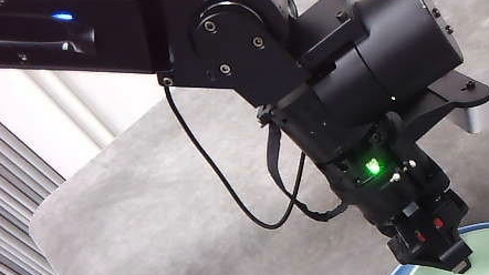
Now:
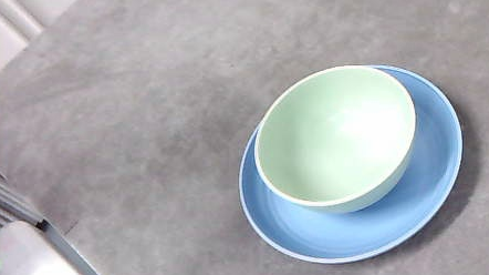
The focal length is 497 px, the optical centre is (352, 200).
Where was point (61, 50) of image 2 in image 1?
[123, 161]
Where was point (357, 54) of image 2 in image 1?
hidden
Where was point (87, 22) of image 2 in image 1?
[148, 137]
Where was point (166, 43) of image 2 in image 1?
[214, 156]
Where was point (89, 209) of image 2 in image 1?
out of view
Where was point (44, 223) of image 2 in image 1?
out of view
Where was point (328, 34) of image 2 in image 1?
hidden
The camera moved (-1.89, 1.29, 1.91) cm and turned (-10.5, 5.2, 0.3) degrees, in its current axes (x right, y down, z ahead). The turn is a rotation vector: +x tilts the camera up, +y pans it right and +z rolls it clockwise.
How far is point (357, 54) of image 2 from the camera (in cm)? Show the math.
Same point in image 1: hidden, so can't triangulate
Estimated depth ≈ 52.3 cm
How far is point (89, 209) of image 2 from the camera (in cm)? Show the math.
Same point in image 1: out of view, so can't triangulate
Estimated depth ≈ 51.9 cm
